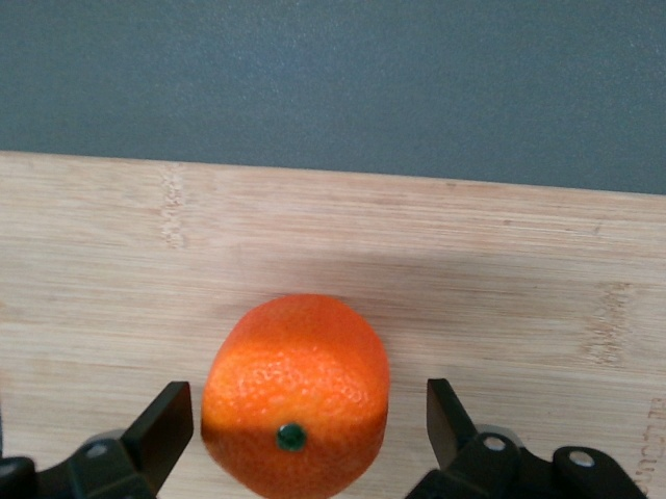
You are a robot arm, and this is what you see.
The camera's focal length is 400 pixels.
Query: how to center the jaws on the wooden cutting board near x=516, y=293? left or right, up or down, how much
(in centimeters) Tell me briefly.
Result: Approximately 8.5 centimeters to the right and 4.6 centimeters up.
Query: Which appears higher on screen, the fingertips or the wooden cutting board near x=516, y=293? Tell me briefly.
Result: In the photo, the wooden cutting board near x=516, y=293 appears higher than the fingertips.
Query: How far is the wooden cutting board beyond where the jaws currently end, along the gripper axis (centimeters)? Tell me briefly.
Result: Estimated 0.5 centimeters.
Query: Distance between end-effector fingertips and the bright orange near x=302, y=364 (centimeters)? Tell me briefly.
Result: The bright orange is 5.2 centimeters away.
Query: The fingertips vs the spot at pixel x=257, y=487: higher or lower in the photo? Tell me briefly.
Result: The fingertips are higher in the photo.
